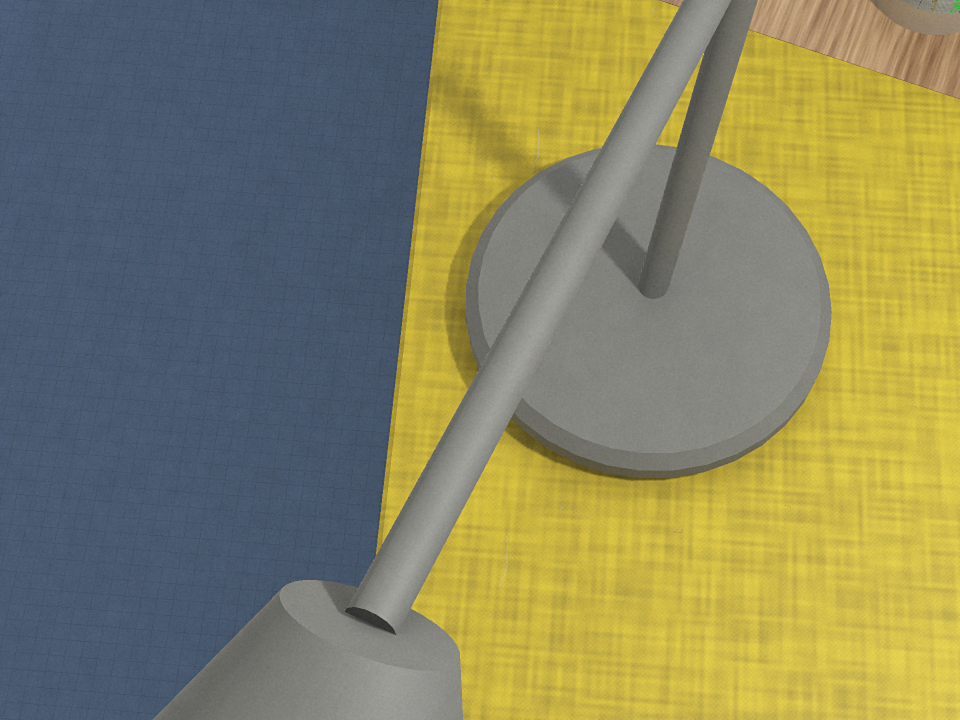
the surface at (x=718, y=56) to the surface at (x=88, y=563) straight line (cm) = 91
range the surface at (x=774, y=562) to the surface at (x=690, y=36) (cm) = 23
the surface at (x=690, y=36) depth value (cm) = 42
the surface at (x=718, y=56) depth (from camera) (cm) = 51
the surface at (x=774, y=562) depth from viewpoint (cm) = 58
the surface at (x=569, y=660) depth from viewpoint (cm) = 56
